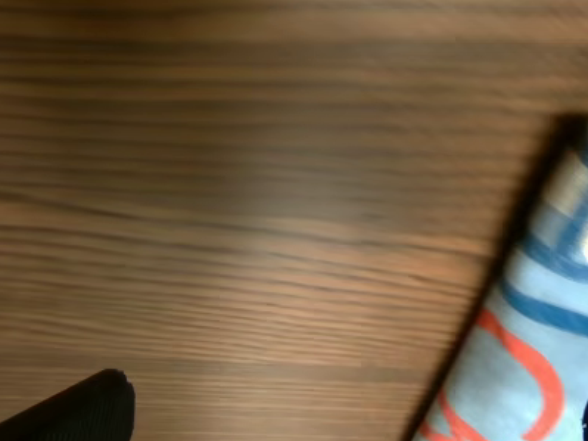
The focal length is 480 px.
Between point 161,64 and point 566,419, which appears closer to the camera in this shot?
point 161,64

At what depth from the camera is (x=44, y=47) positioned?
131 millimetres

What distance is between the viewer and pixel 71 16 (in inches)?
5.00

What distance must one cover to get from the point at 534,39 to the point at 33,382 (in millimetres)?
220

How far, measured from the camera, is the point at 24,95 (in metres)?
0.138

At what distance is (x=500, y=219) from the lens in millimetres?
160

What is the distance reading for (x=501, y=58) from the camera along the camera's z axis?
0.129 m

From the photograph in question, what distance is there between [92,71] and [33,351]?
0.383ft

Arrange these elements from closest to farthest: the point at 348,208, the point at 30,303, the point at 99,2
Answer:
1. the point at 99,2
2. the point at 348,208
3. the point at 30,303

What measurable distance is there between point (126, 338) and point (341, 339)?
0.270ft

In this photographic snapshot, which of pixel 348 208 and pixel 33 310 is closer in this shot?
pixel 348 208

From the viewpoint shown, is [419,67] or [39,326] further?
[39,326]

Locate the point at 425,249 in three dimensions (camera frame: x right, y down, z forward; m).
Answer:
(0.047, 0.011, 0.167)

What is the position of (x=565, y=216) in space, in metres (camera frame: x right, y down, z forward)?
(0.081, -0.001, 0.132)

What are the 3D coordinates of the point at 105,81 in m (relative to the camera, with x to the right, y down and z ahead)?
(-0.049, -0.037, 0.136)

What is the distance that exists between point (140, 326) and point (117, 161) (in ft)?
0.226

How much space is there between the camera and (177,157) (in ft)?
0.486

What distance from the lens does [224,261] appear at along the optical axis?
0.170 meters

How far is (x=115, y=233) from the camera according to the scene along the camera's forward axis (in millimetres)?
164

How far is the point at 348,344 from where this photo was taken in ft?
0.639

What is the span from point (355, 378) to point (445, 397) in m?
0.039

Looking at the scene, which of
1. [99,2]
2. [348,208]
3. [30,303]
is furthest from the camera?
[30,303]

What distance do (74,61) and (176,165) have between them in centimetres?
3.7
